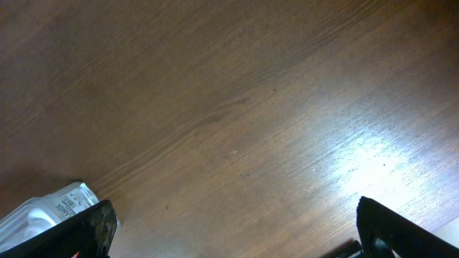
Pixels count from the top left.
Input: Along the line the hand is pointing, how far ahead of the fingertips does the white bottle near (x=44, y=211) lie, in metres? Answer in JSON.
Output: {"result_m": 0.16}
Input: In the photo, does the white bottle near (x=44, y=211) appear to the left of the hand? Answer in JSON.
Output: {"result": true}
